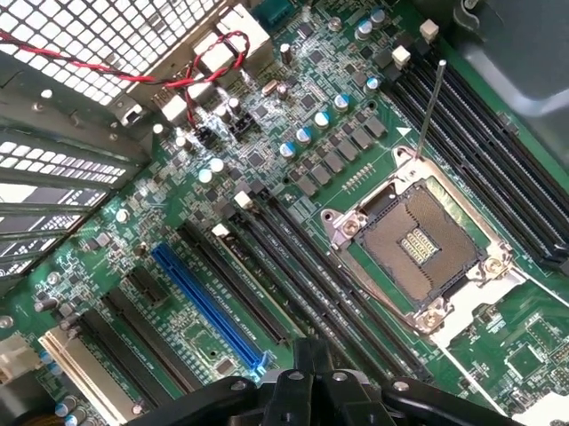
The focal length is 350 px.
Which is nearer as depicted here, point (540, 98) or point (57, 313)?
point (540, 98)

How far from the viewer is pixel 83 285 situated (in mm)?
216

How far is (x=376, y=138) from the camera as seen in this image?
0.21 metres

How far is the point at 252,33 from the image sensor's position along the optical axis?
0.18 m

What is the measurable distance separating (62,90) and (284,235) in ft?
0.42

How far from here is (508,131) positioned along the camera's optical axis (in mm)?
197

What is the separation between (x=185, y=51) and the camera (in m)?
0.18

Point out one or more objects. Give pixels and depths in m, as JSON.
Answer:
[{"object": "CPU socket", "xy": [422, 244], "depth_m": 0.206}]

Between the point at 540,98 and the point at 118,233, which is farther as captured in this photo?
the point at 118,233

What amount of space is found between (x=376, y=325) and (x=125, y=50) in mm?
191

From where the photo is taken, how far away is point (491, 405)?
204 mm

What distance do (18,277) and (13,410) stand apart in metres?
0.08

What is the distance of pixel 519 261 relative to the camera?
0.20 m

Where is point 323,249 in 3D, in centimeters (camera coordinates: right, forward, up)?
(2.3, 20.8, -1.9)

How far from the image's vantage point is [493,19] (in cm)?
17.2

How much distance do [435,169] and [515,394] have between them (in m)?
0.14

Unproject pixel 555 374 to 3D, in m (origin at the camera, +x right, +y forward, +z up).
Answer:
(0.158, 0.202, -0.092)
